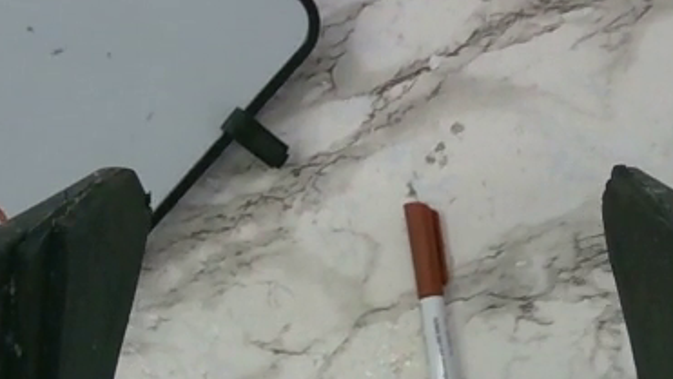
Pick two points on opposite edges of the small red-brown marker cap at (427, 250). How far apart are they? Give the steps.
Physical span ≈ 3.9 cm
Edges: (419, 202), (435, 295)
Span in pixels = sqrt((435 - 419)^2 + (295 - 202)^2) = 94 px
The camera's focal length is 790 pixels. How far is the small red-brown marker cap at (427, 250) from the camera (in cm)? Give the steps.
Distance from the camera = focal length * physical span / span in pixels = 790 * 3.9 / 94 = 32.8 cm
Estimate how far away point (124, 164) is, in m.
0.337
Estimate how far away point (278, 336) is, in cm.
33.9
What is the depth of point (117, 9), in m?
0.324
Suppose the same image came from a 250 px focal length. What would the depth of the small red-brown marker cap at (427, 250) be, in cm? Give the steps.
Distance from the camera = focal length * physical span / span in pixels = 250 * 3.9 / 94 = 10.4 cm
